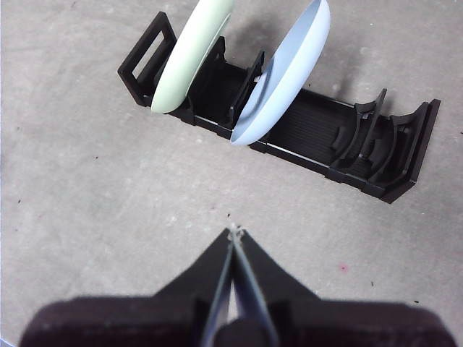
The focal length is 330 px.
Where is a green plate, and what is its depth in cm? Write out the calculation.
Pixel: (191, 54)
Endpoints: (174, 46), (203, 62)
Apparent span = sqrt((203 - 174)**2 + (62 - 46)**2) = 33 px
Actual span ~ 3.8 cm
Depth = focal length * actual span / apparent span = 330 * 3.8 / 33 = 38.0 cm
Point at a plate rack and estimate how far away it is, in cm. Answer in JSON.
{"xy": [311, 137], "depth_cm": 46.7}
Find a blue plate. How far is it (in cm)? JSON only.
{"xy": [286, 72], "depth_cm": 30.5}
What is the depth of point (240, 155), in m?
0.472
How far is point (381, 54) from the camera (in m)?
0.518
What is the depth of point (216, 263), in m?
0.097
